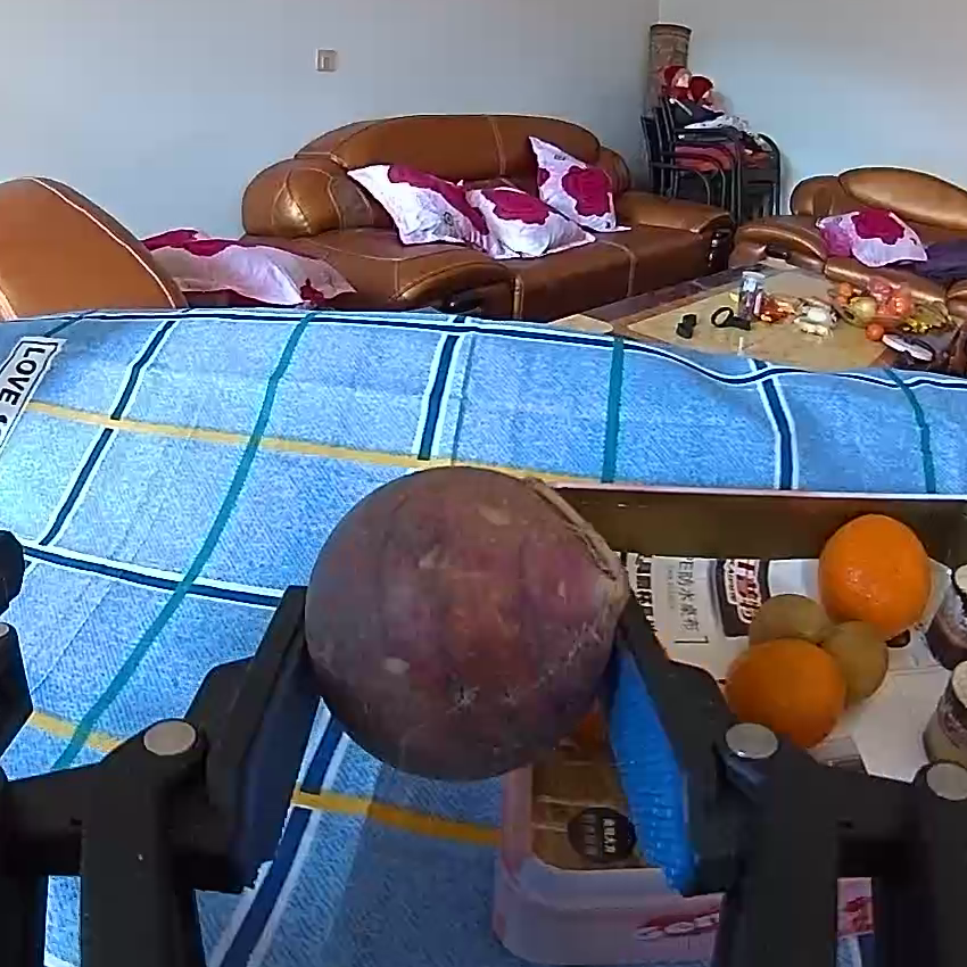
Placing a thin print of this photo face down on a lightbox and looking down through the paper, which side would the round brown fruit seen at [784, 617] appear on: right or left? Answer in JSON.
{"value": "left"}
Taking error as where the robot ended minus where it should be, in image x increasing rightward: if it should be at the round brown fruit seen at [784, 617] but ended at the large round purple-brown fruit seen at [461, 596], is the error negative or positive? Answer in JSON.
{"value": "negative"}
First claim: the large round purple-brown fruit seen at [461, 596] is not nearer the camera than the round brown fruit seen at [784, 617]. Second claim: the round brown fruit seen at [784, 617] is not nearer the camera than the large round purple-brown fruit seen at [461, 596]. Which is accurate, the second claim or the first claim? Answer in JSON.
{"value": "the second claim"}
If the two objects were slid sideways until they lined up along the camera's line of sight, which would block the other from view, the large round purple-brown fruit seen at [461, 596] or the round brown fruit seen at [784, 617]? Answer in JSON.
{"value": "the large round purple-brown fruit"}
